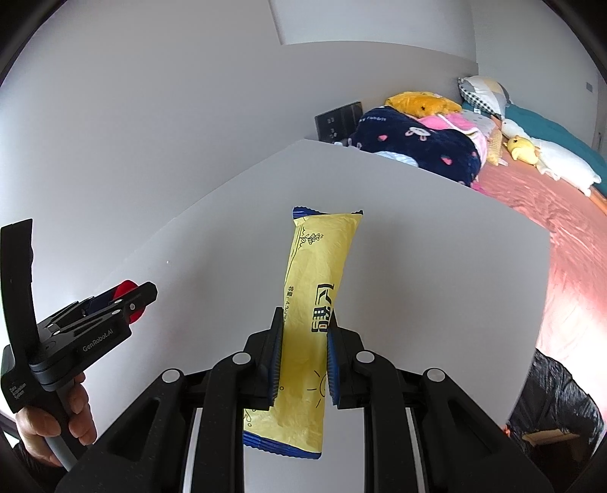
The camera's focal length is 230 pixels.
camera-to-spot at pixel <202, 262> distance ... 261 mm.
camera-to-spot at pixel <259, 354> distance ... 81 mm.
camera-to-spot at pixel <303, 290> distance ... 113 mm.
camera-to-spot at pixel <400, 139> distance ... 399 mm.
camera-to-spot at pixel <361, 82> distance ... 475 mm.
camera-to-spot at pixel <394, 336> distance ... 164 mm.
